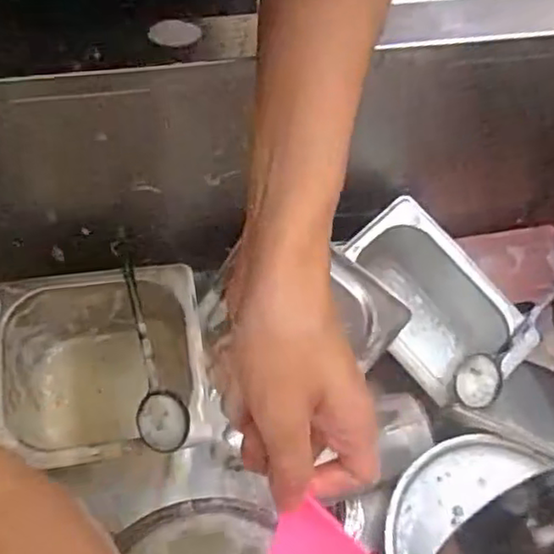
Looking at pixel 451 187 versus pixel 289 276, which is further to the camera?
pixel 451 187

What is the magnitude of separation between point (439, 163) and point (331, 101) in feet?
1.615

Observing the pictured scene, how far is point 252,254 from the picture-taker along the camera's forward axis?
333 millimetres

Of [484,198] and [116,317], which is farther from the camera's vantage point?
[484,198]

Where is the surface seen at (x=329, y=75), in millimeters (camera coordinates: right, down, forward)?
(27, -103, 340)

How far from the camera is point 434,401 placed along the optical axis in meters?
0.577

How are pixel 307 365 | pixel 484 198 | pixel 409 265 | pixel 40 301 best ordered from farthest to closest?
pixel 484 198
pixel 409 265
pixel 40 301
pixel 307 365

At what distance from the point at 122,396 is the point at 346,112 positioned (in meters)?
0.401

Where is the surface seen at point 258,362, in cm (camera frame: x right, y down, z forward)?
(-0.9, 4.1, 31.7)

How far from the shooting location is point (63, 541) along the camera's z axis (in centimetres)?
35.6

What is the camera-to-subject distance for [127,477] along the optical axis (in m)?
0.607

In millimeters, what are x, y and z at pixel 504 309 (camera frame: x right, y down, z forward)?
(206, 29, 603)

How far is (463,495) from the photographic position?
0.556 m

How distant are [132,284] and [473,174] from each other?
0.423 metres

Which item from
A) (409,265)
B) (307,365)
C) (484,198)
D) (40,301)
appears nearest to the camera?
(307,365)

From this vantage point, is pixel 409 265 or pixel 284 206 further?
pixel 409 265

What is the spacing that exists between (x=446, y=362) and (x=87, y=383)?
14.30 inches

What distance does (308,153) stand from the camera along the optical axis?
331mm

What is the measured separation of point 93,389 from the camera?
0.638m

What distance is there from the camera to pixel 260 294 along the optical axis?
31.8 centimetres

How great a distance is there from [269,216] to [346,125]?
64 mm

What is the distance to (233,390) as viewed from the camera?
1.095 feet

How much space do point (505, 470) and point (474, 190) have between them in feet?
1.125
